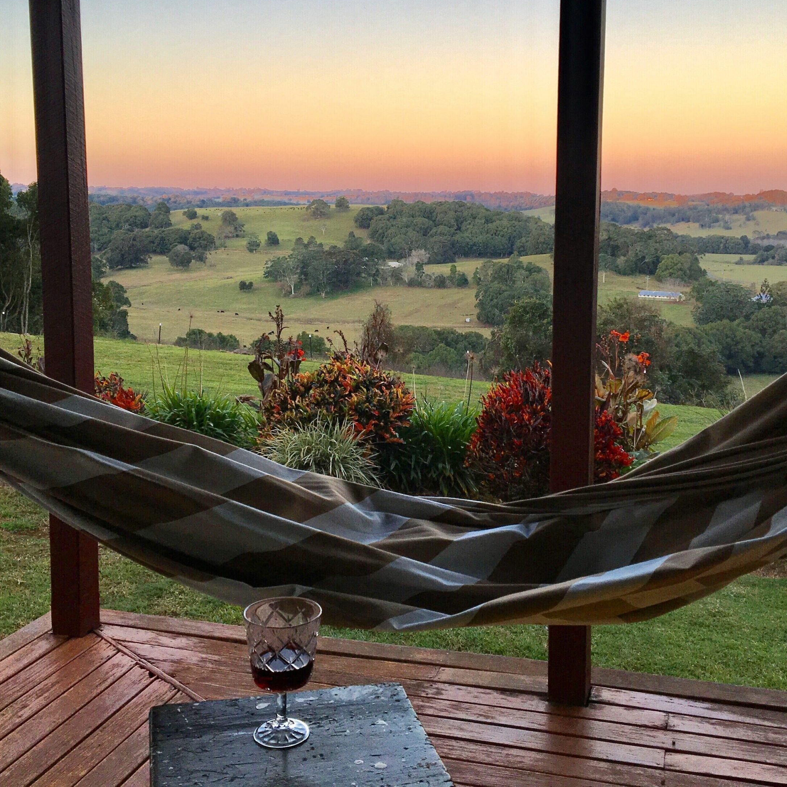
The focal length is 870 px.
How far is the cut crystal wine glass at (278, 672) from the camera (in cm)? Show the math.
Edge pixels: (282, 597), (282, 748)
Actual size ≈ 20.1 cm
Size in the image = 748 - 597 = 151 px
Depth = focal length · actual size / size in the image = 870 · 20.1 / 151 = 115.8 cm
